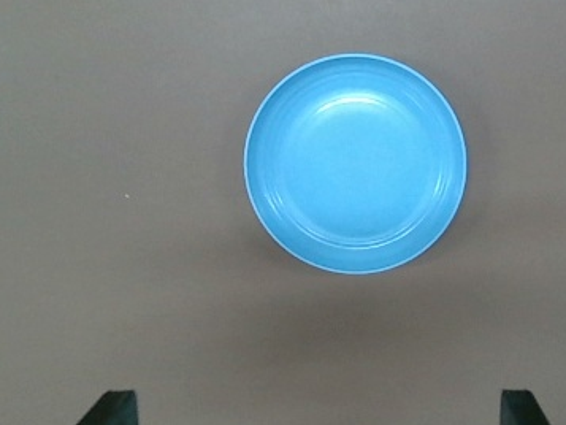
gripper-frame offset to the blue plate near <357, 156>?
0.7 centimetres to the right, 4.2 centimetres up, 40.0 centimetres forward
